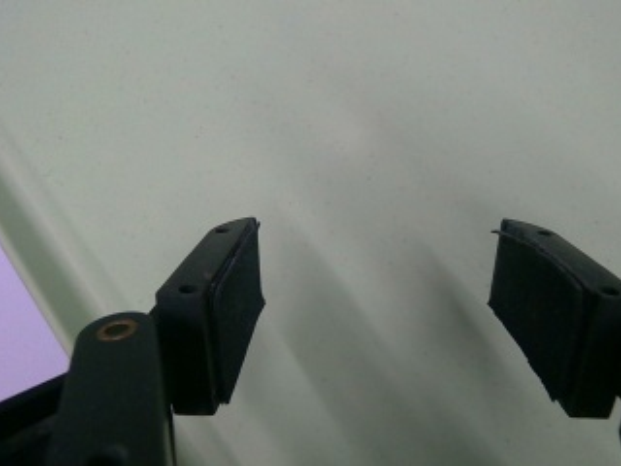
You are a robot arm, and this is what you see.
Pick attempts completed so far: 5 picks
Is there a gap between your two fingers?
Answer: Yes, the fingers are apart with a clear gap between them.
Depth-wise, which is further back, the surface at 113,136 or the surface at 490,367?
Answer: The surface at 113,136, by depth.
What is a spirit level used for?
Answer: A spirit level is used to check whether a surface is perfectly horizontal or vertical.
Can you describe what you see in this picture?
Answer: Two black gripper fingers are held apart over an empty, pale grey surface with a raised edge, and a bit of purple shows at the left.
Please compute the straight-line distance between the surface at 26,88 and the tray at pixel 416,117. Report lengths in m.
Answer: 0.147 meters
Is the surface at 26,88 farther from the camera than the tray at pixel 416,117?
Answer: Yes.
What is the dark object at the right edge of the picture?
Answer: One of my gripper fingers
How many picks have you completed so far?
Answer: 5 picks
